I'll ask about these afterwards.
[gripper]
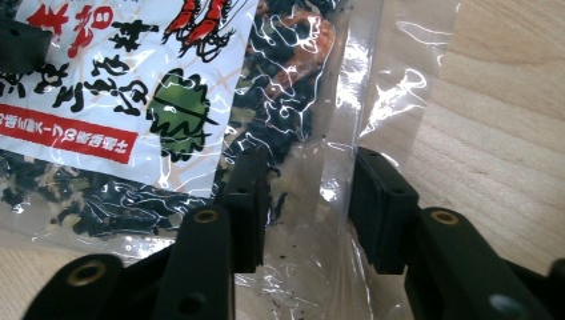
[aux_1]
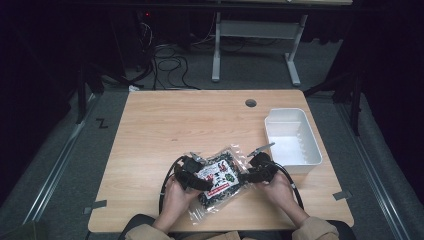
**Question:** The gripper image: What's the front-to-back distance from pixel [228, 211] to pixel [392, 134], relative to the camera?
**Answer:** 4.0 centimetres.

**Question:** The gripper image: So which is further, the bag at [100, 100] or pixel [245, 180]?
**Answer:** The bag at [100, 100].

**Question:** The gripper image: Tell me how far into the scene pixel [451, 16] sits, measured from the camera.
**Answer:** 11.6 centimetres.

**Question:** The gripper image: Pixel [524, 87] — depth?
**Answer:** 10.7 centimetres.

